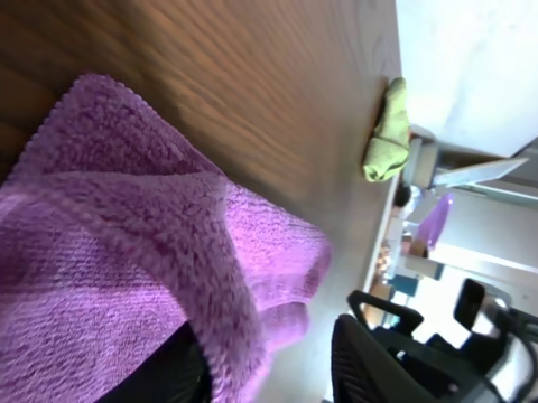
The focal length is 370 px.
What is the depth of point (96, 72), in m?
0.11
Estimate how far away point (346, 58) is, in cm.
35.5
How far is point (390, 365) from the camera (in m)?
0.07
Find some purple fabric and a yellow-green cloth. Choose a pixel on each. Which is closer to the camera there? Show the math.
Purple fabric: pixel (77, 273), depth ≈ 10.9 cm
Yellow-green cloth: pixel (388, 146), depth ≈ 57.6 cm
Compare the depths: 10.9 < 57.6
Closer to the camera: purple fabric
